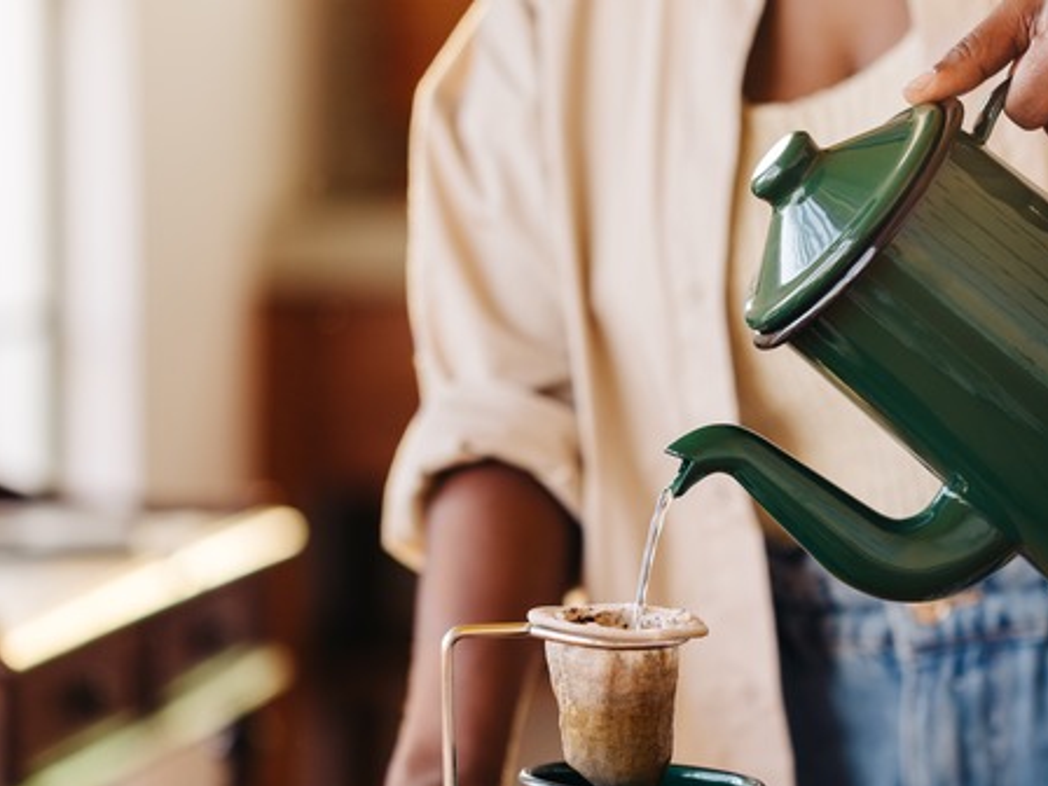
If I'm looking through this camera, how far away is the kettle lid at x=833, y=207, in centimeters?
Looks like 148.9 centimeters.
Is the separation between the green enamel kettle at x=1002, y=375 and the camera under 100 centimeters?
nope
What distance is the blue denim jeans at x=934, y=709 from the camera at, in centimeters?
It's 197.3 centimeters away.
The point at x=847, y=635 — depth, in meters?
1.982 meters.
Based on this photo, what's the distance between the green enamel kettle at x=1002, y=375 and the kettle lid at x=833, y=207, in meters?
~0.096 meters
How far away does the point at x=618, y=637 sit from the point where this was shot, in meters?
About 1.509 meters.
